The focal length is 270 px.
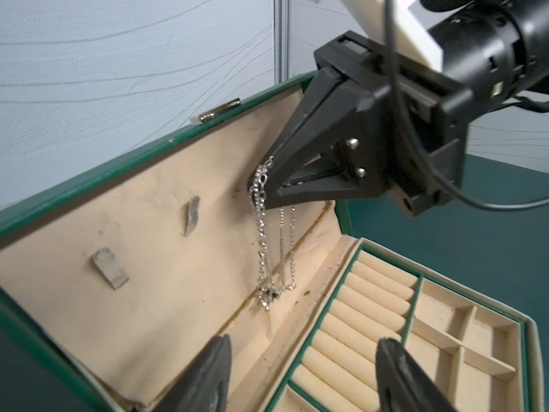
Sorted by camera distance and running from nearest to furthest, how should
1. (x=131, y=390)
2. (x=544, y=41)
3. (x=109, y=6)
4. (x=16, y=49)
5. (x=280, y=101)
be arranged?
(x=544, y=41)
(x=131, y=390)
(x=280, y=101)
(x=16, y=49)
(x=109, y=6)

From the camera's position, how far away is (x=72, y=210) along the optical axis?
12.6cm

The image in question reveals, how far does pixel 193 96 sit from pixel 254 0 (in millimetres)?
251

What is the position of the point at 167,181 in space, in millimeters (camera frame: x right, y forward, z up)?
(-58, 154, 13)

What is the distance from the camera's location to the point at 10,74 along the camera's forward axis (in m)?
0.296

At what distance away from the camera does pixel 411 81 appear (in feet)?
0.367

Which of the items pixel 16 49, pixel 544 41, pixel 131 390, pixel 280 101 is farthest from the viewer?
pixel 16 49

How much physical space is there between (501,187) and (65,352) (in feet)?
2.065

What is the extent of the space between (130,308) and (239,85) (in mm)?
554

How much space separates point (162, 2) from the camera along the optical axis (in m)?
0.411

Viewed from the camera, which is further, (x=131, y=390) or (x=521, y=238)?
(x=521, y=238)

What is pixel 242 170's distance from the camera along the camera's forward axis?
0.191 metres

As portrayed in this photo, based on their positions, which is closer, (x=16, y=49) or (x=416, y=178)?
(x=416, y=178)

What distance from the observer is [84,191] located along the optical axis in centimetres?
12.0

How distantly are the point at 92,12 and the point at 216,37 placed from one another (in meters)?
0.216

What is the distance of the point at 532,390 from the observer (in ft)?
0.572

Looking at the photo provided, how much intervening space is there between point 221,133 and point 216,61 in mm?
428

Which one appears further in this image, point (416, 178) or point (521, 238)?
point (521, 238)

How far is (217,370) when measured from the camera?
8.6cm

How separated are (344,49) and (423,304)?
22.3 centimetres

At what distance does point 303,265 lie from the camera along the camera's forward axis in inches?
9.67

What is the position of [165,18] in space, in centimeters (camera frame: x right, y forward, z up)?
(-16.3, 42.1, 26.7)

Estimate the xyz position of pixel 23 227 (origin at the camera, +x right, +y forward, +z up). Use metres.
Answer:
(-0.096, 0.115, -0.008)
